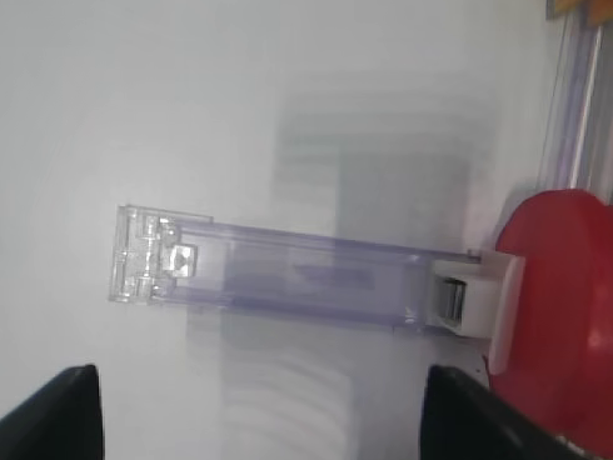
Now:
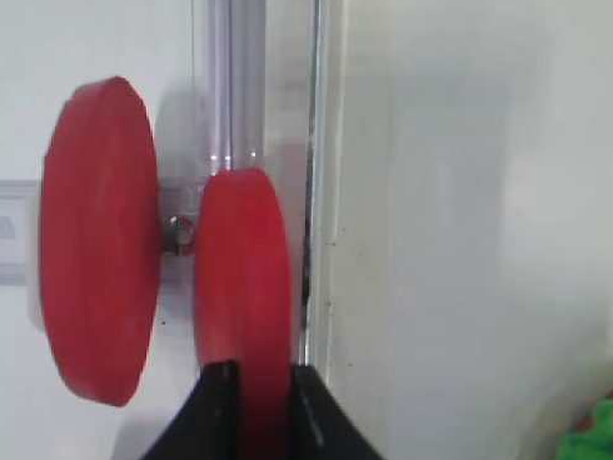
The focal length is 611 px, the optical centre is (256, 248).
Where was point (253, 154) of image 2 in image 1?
hidden
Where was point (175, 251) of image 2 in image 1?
hidden
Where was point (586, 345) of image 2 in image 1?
out of view
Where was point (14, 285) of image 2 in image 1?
[361, 325]
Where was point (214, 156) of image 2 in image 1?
hidden
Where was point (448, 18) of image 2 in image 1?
out of view
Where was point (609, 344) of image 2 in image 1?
out of view
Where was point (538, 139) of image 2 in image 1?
out of view
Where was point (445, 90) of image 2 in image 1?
out of view
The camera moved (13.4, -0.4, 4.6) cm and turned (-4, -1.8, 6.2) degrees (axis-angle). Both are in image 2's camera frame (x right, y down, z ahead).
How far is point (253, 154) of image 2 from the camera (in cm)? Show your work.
In image 1: hidden, so can't triangulate
Estimated depth ~ 19.3 cm
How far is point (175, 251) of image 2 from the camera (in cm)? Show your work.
In image 1: hidden, so can't triangulate
Estimated depth ~ 19.8 cm
